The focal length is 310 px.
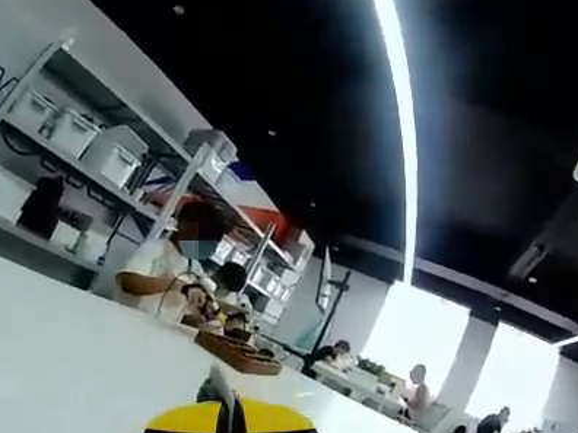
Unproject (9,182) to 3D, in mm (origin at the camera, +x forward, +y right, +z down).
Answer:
(1362, -1738, -304)

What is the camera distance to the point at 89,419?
0.782 feet

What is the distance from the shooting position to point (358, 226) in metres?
4.893

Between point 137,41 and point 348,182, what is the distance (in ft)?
9.340

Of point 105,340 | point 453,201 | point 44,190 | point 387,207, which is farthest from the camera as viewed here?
point 387,207

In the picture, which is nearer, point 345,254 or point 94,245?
point 94,245

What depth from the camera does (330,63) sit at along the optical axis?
7.377 feet

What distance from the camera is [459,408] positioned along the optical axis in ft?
13.674

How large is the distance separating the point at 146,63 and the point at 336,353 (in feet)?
13.652

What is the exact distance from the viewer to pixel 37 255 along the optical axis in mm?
1904

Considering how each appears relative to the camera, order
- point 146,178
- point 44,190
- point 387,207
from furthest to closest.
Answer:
point 387,207, point 146,178, point 44,190

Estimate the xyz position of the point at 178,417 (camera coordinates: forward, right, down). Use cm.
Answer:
(7.7, -3.3, 6.3)

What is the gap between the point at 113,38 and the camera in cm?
210.9

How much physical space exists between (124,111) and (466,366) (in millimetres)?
6279

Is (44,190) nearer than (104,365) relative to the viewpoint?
No

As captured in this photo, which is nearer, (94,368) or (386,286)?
(94,368)

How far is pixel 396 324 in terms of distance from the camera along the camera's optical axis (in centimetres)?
536.3

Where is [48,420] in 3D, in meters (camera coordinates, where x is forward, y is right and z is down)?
(0.186, -0.234, 0.201)

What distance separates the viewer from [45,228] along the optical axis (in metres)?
1.691

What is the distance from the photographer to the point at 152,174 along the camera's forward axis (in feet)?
9.212

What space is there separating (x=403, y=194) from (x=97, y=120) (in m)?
3.343

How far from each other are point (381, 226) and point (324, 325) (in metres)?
2.924

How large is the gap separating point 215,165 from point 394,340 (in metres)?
4.534
